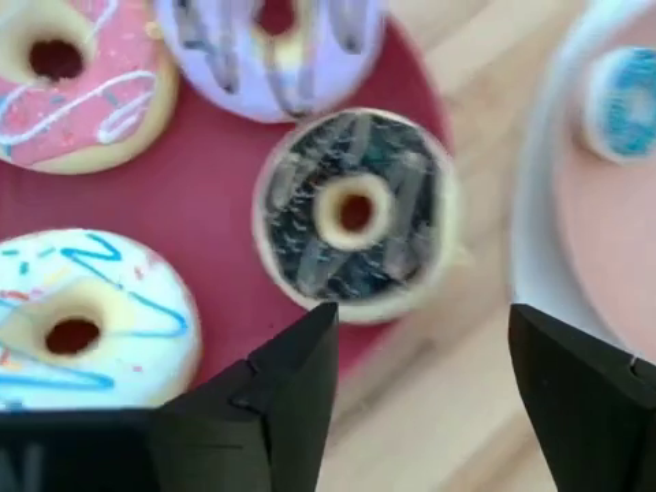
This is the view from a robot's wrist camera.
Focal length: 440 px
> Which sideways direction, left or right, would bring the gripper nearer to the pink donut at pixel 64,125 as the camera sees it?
left
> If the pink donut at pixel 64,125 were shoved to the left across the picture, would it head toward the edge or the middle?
the edge
